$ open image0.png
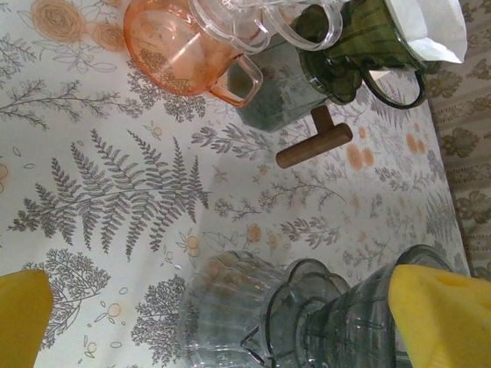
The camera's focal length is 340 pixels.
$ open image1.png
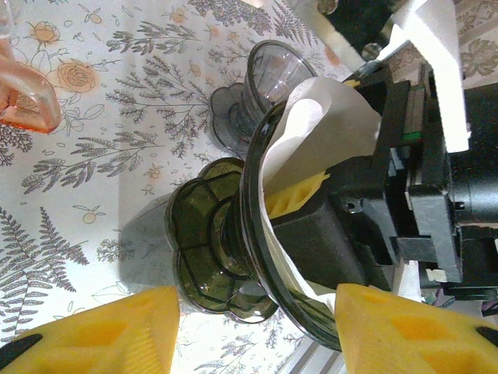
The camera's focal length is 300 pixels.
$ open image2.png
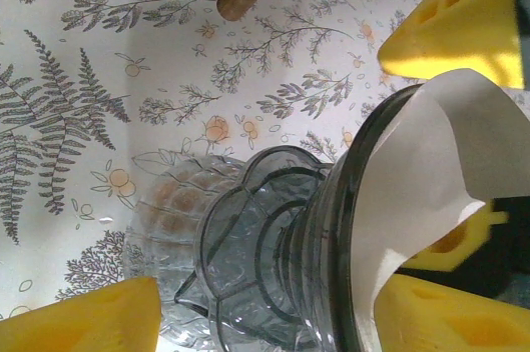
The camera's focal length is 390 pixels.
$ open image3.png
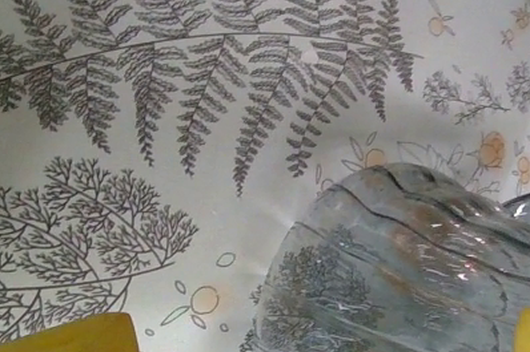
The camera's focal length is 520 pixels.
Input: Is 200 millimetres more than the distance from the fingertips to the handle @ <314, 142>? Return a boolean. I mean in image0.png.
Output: false
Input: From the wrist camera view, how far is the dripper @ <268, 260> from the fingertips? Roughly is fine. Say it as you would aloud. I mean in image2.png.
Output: fifty-three millimetres
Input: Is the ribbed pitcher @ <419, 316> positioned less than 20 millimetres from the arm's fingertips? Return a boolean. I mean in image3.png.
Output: false
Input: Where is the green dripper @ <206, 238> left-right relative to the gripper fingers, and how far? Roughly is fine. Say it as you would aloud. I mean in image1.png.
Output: left twenty-six millimetres
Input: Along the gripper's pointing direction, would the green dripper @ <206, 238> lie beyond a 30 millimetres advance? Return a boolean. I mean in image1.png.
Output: true
